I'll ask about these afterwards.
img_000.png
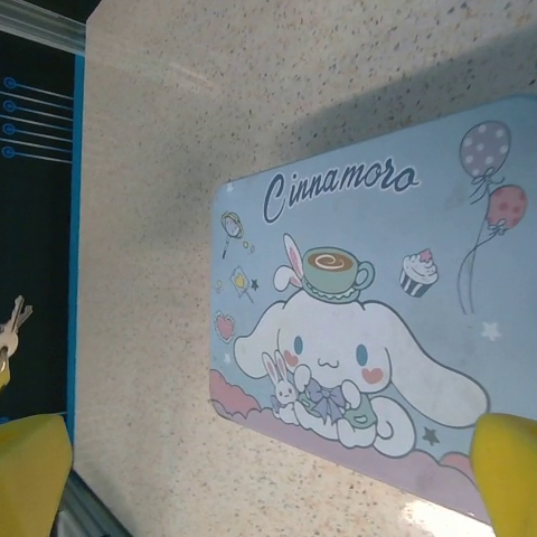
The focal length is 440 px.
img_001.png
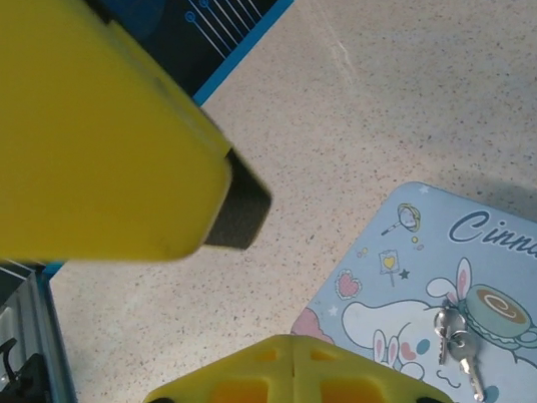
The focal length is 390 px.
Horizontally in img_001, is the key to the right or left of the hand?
right

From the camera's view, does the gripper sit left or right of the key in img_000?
right

